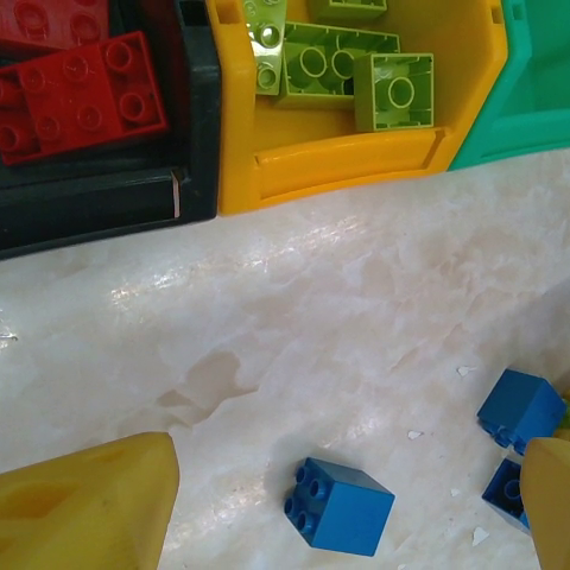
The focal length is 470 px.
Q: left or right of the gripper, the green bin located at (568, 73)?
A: right
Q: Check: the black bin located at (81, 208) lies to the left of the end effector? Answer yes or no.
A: Yes.
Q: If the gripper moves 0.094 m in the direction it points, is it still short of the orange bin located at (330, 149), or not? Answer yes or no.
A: Yes.
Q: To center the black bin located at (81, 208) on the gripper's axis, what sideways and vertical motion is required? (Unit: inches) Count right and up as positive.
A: (-3.5, 1.1)
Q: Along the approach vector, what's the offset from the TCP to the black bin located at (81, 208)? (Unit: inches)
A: 3.2
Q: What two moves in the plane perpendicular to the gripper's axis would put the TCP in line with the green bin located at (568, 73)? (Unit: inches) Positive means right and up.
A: (5.3, 2.6)
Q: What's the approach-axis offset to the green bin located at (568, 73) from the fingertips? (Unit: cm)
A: 24.7
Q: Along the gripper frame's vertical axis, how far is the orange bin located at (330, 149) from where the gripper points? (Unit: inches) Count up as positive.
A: 1.5
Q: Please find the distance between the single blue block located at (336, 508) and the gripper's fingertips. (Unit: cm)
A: 14.4
